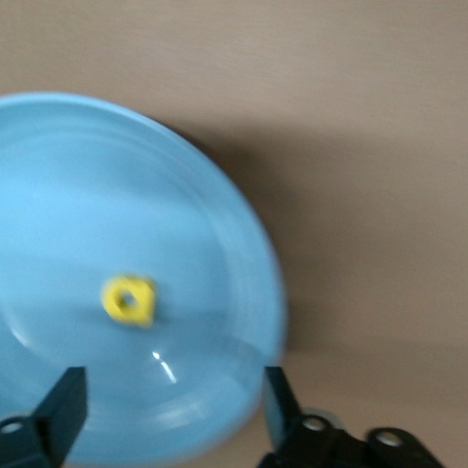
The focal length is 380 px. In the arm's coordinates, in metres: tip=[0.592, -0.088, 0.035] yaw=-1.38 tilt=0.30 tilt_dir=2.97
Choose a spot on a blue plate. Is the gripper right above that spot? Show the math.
Blue plate: pixel (34, 197)
Where the gripper would land: (186, 330)
Offset right in the image ≈ -0.075 m
Offset up in the image ≈ 0.071 m
Image right, in the arm's axes = (cos(yaw), sin(yaw)) = (cos(-1.38), sin(-1.38)) = (0.190, -0.982)
Image up, in the arm's axes = (-sin(yaw), cos(yaw)) = (0.982, 0.190)
Move = offset right * image right + offset up * image up = -0.075 * (0.190, -0.982) + 0.071 * (0.982, 0.190) = (0.055, 0.087) m
Goal = tip + move = (0.592, -0.088) + (0.055, 0.087) = (0.647, -0.001) m
Length of the move = sqrt(0.055^2 + 0.087^2) = 0.103 m
Lined up (within 0.02 m)? 0.103 >= 0.02, so no
